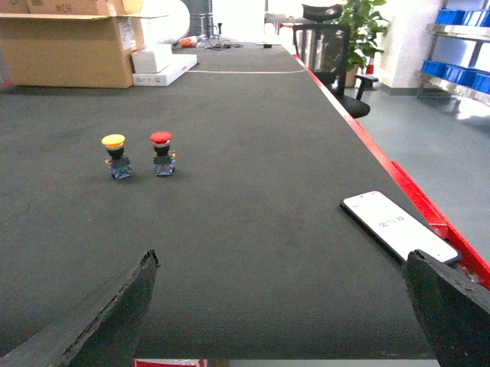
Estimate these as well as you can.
(1) Is the fingertip distance to the phone shorter than 170 millimetres? Reply YES or NO.
Solution: NO
